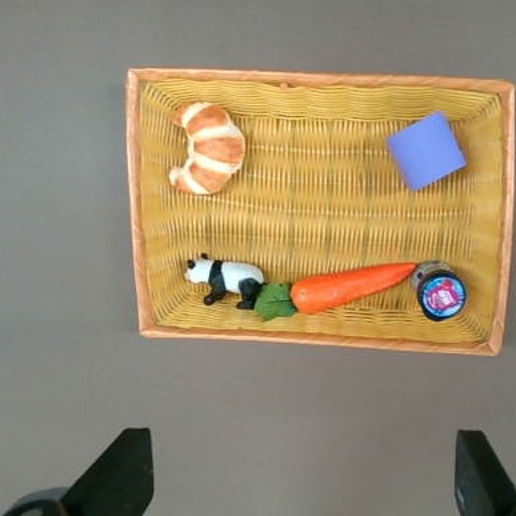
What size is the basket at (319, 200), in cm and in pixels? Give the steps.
True size ≈ 39.7 cm
Edges: (131, 203), (511, 217)
Size in pixels = √((511 - 131)² + (217 - 203)²) = 380 px
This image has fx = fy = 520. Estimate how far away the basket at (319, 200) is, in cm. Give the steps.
Depth = focal length · true size / size in pixels = 520 · 39.7 / 380 = 54.3 cm
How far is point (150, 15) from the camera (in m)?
0.573
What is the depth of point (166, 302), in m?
0.584
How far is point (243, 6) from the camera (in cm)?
56.7
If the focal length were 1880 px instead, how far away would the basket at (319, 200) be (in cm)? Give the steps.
Depth = focal length · true size / size in pixels = 1880 · 39.7 / 380 = 196.4 cm
